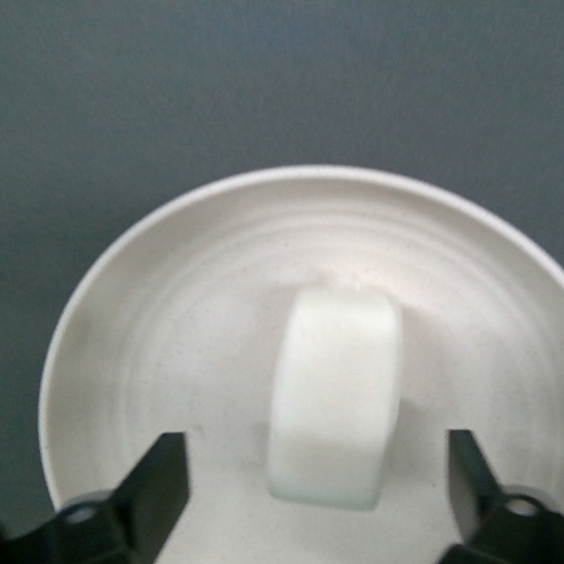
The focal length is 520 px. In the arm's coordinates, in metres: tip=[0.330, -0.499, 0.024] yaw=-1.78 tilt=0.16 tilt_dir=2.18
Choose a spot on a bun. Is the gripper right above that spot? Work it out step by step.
Bun: at (334, 395)
Going straight down, the gripper lands at: (318, 470)
Error right in the picture ≈ 0.007 m
Error up in the picture ≈ 0.027 m
Picture right, in the arm's axes = (cos(yaw), sin(yaw)) = (cos(-1.78), sin(-1.78)) = (-0.208, -0.978)
Picture up, in the arm's axes = (-sin(yaw), cos(yaw)) = (0.978, -0.208)
Move = error right · picture right + error up · picture up = 0.007 · (-0.208, -0.978) + 0.027 · (0.978, -0.208) = (0.025, -0.012) m
Target = tip + move = (0.330, -0.499) + (0.025, -0.012) = (0.355, -0.511) m
Length of the move = √(0.025² + (-0.012)²) = 0.028 m
Lined up (within 0.02 m)? 0.028 ≥ 0.02, so no
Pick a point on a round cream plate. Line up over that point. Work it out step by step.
Round cream plate: at (161, 236)
Going straight down, the gripper lands at: (318, 470)
Error right in the picture ≈ -0.050 m
Error up in the picture ≈ 0.074 m
Picture right, in the arm's axes = (cos(yaw), sin(yaw)) = (cos(-1.78), sin(-1.78)) = (-0.208, -0.978)
Picture up, in the arm's axes = (-sin(yaw), cos(yaw)) = (0.978, -0.208)
Move = error right · picture right + error up · picture up = -0.050 · (-0.208, -0.978) + 0.074 · (0.978, -0.208) = (0.083, 0.034) m
Target = tip + move = (0.330, -0.499) + (0.083, 0.034) = (0.413, -0.465) m
Length of the move = √(0.083² + 0.034²) = 0.090 m
Already lined up (within 0.02 m)? 0.090 ≥ 0.02, so no
